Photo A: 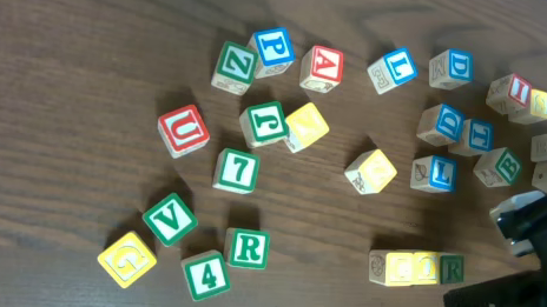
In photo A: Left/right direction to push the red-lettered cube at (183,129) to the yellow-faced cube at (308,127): right.
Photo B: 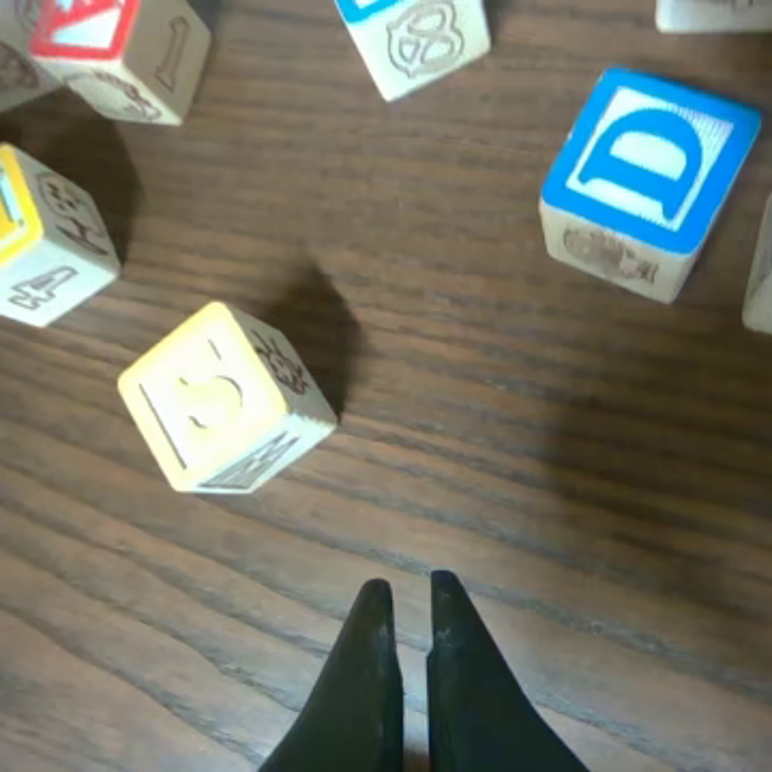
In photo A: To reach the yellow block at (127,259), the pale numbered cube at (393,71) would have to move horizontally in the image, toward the left.
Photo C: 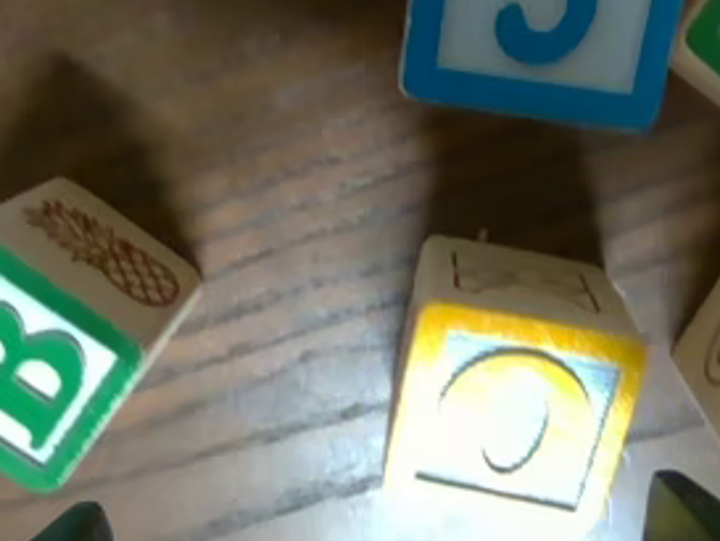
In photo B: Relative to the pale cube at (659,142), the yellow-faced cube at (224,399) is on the left in the image.
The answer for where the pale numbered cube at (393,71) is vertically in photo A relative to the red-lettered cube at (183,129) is up.
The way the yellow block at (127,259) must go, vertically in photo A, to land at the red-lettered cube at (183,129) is up.
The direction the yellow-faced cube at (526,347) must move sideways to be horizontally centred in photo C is left.
